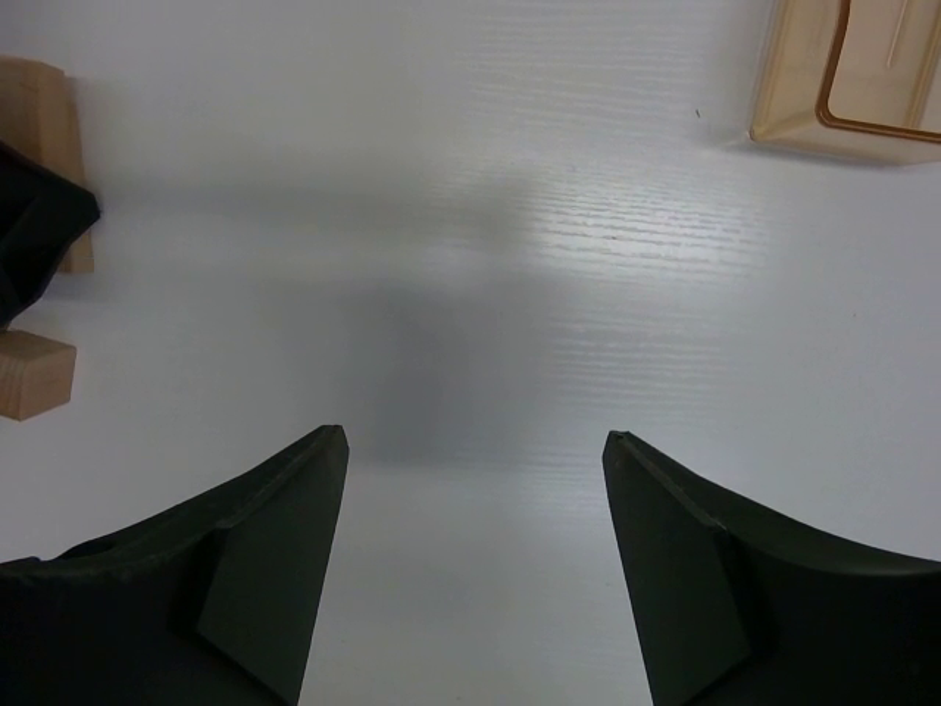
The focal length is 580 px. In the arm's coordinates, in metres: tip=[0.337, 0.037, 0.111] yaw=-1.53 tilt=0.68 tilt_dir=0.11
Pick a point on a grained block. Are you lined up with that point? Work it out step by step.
Grained block: pixel (37, 366)
Where the gripper would land, going straight down: (487, 357)
Gap right in the picture ≈ -0.203 m
Gap up in the picture ≈ -0.001 m
Picture right, in the arm's axes = (cos(yaw), sin(yaw)) = (cos(-1.53), sin(-1.53)) = (0.041, -0.999)
Picture up, in the arm's axes = (-sin(yaw), cos(yaw)) = (0.999, 0.041)
Move = gap right × picture right + gap up × picture up = -0.203 × (0.041, -0.999) + (-0.001) × (0.999, 0.041) = (-0.009, 0.203) m
Target = tip + move = (0.337, 0.037) + (-0.009, 0.203) = (0.328, 0.240) m
Distance to move = √((-0.009)² + 0.203²) = 0.203 m
Lined up (within 0.02 m)? 0.203 ≥ 0.02, so no
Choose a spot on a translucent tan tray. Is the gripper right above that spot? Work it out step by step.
Translucent tan tray: pixel (847, 81)
Where the gripper would land, going straight down: (487, 357)
Gap right in the picture ≈ 0.152 m
Gap up in the picture ≈ 0.120 m
Picture right, in the arm's axes = (cos(yaw), sin(yaw)) = (cos(-1.53), sin(-1.53)) = (0.041, -0.999)
Picture up, in the arm's axes = (-sin(yaw), cos(yaw)) = (0.999, 0.041)
Move = gap right × picture right + gap up × picture up = 0.152 × (0.041, -0.999) + 0.120 × (0.999, 0.041) = (0.126, -0.147) m
Target = tip + move = (0.337, 0.037) + (0.126, -0.147) = (0.463, -0.110) m
Distance to move = √(0.126² + (-0.147)²) = 0.194 m
Lined up (within 0.02 m)? 0.194 ≥ 0.02, so no
